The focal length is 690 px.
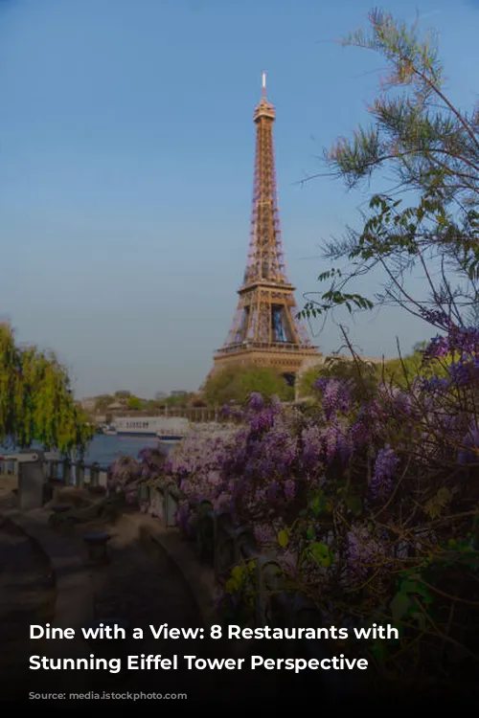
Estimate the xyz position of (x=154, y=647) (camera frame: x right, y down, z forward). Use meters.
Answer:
(-0.63, 2.15, 5.13)

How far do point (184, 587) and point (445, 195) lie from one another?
14.3ft

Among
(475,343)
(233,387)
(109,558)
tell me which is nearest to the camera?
(475,343)

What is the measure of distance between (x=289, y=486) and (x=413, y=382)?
1547mm

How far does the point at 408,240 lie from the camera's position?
4746 mm

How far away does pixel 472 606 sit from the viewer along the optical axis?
3260 millimetres

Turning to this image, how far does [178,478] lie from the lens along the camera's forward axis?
34.1 feet

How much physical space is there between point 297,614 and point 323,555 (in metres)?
0.60

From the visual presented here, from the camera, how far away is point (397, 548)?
426 cm

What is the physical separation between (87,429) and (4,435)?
281cm

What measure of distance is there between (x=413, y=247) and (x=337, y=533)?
2028 millimetres

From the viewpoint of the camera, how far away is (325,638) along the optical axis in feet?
11.3

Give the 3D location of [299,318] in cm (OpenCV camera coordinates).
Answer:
(46, -31, 527)

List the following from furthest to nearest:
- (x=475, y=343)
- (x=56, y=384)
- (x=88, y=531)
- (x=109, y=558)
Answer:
(x=56, y=384) > (x=88, y=531) > (x=109, y=558) > (x=475, y=343)

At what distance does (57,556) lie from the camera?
328 inches

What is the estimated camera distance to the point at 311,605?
3514mm

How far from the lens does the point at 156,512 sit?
10375mm

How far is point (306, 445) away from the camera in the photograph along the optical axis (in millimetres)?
5578

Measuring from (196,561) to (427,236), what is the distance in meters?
4.23

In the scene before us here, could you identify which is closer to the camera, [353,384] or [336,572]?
[336,572]

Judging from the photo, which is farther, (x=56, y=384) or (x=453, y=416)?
(x=56, y=384)

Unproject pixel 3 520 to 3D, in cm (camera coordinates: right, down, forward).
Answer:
(-393, 269, 1149)
